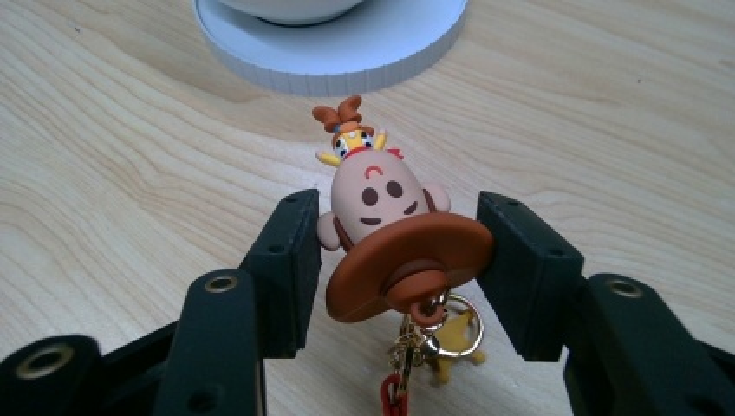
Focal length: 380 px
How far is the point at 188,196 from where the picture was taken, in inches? 7.0in
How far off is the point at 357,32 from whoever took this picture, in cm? 20.7cm
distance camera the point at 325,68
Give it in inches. 7.7in
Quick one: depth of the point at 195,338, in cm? 5.5cm
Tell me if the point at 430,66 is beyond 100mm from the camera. yep
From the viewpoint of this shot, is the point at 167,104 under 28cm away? yep
